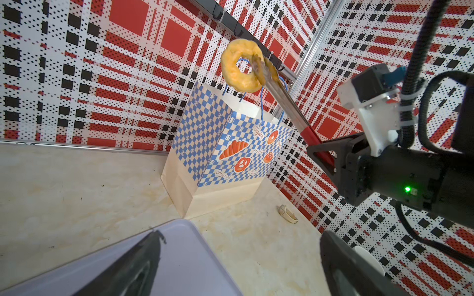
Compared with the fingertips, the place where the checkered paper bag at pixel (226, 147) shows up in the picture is higher.
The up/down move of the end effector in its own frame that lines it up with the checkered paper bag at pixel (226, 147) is 0.070 metres down.
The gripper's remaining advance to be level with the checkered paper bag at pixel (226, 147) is 0.249 metres.
